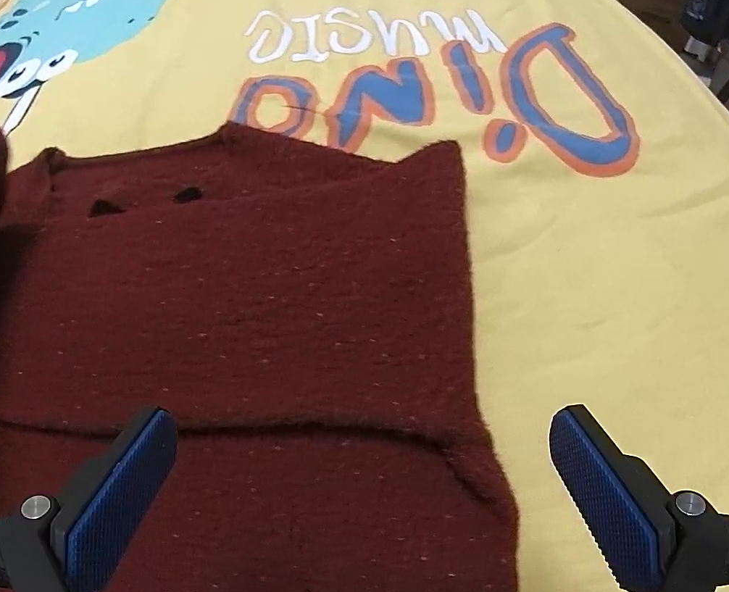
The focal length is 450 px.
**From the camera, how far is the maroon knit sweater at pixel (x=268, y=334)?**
23.8 cm.

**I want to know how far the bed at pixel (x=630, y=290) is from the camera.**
25.5 cm.

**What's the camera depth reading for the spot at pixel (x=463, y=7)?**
44.7 cm.

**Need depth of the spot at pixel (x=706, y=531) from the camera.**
5.4 cm.

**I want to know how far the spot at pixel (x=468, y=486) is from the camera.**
20.3 cm.

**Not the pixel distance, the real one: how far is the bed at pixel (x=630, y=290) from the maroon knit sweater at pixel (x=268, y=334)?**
22.7 cm.

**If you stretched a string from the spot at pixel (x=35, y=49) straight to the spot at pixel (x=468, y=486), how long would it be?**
77.5 cm.

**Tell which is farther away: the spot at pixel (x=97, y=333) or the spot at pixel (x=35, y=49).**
The spot at pixel (x=35, y=49).

